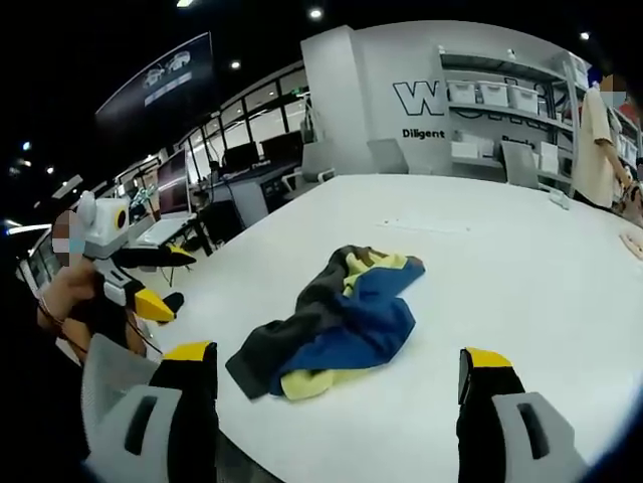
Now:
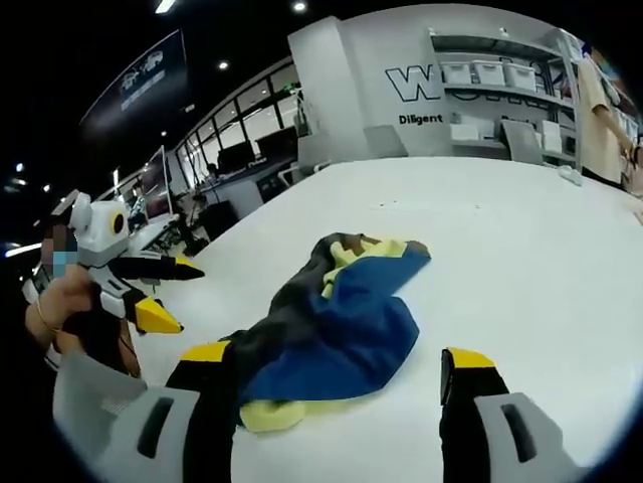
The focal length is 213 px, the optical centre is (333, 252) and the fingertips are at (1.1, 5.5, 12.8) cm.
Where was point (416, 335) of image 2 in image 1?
[413, 324]
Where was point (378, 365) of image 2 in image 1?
[386, 345]
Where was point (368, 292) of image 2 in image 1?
[378, 293]
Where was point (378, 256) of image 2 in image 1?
[385, 267]
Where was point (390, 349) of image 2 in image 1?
[396, 334]
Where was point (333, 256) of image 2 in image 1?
[347, 264]
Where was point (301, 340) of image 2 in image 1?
[331, 327]
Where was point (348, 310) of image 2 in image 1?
[366, 306]
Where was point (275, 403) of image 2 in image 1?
[311, 373]
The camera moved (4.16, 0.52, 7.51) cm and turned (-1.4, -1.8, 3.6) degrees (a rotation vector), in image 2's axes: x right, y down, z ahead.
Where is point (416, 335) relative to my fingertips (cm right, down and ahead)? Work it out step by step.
Same point in image 1: (413, 324)
Lens distortion: noticeable, but triangulation still works here
Without the rotation = (413, 324) rotated by (1.4, 1.8, -3.6) degrees = (424, 314)
Parallax in y = 314 - 335 = -21 px
Pixels from centre = 314 - 252 = 62 px
Depth = (focal length × move down - pixels from centre × move ahead) / parallax = (213 × 0.52 - 62 × 7.51) / (-21) = (110.76 - 465.62) / (-21) = -354.86 / (-21) = 16.9 cm
Right of the camera ≈ 7.4 cm
Down from the camera ≈ 7.4 cm
From the fingertips = (right, down, depth) - fingertips = (7.4, 7.4, 16.9) - (1.1, 5.5, 12.8) = (6.3, 1.9, 4.1) cm
If I closed now, would that point be between the fingertips? no
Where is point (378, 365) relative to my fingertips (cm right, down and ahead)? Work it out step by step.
Same point in image 1: (386, 345)
Lens distortion: too large to triangulate
Estimated depth ≈ 17.2 cm
Right of the camera ≈ 4.1 cm
Down from the camera ≈ 10.4 cm
From the fingertips = (right, down, depth) - fingertips = (4.1, 10.4, 17.2) - (1.1, 5.5, 12.8) = (3.0, 4.9, 4.4) cm
If I closed now, would that point be between the fingertips? no
